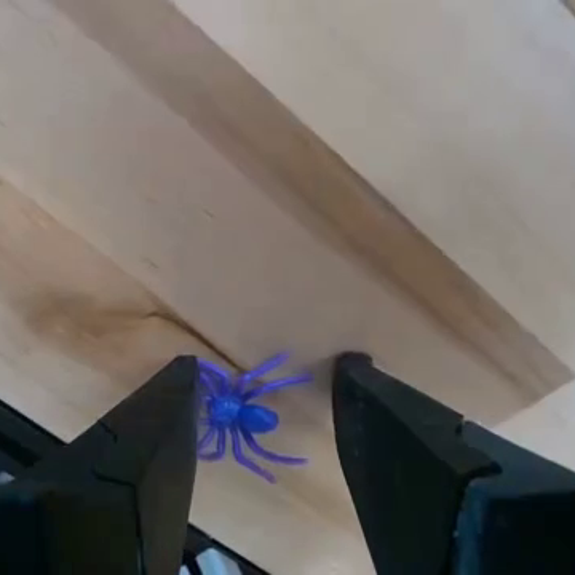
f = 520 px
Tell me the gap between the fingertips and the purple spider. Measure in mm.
13 mm
